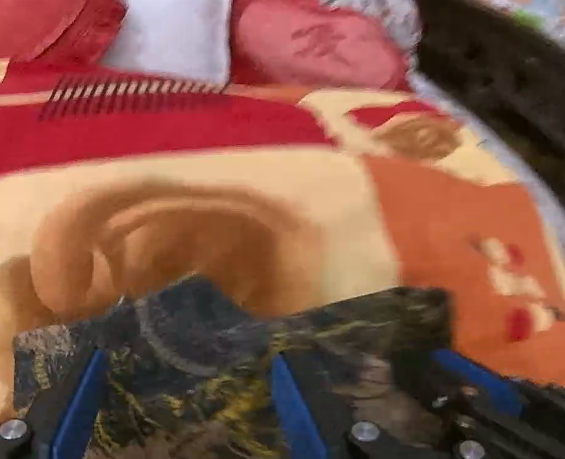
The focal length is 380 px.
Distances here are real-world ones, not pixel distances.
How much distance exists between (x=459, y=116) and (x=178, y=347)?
89.3 cm

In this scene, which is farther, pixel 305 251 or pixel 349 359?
pixel 305 251

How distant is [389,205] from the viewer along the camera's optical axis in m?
0.259

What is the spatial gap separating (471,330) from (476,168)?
0.242 m

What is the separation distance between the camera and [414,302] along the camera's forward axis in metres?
0.184

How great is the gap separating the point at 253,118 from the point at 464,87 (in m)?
0.979

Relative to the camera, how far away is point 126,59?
20.46 inches

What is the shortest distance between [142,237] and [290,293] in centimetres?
7.4

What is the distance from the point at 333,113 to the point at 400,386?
370 mm

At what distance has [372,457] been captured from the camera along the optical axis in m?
0.066

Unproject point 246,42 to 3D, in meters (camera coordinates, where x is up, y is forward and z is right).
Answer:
(0.366, 0.682, -0.053)

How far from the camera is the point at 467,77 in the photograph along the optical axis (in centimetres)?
98.5

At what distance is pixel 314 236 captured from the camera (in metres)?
0.205

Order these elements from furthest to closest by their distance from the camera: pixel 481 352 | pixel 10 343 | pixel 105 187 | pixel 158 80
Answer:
pixel 158 80 > pixel 481 352 > pixel 105 187 > pixel 10 343

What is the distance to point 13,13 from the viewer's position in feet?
1.314

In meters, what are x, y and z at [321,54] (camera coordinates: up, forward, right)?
(0.338, 0.686, 0.092)

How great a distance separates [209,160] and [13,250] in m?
0.123

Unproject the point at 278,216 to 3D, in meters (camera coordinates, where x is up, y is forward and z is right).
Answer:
(0.007, 0.201, -0.002)

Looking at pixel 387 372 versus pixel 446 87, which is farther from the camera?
pixel 446 87

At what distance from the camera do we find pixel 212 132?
25.5cm

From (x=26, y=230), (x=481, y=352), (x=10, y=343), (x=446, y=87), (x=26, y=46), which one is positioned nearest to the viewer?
(x=10, y=343)

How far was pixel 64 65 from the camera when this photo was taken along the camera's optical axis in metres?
0.338

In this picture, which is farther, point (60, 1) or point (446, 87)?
point (446, 87)
